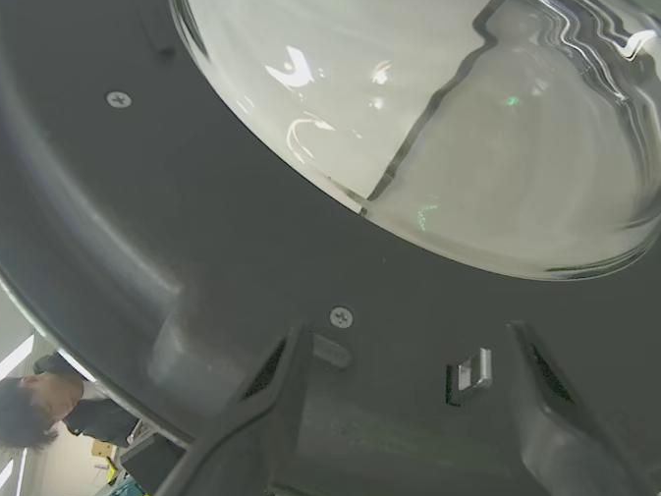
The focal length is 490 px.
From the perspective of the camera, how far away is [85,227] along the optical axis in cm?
13.3

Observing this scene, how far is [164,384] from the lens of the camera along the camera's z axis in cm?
12.0

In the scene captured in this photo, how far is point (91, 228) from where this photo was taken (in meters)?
0.133

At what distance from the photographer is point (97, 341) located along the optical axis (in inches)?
4.81

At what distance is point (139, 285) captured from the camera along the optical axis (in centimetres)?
12.8

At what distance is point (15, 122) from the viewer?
0.143 m

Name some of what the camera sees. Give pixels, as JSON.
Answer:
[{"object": "washing machine door", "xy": [454, 99]}]
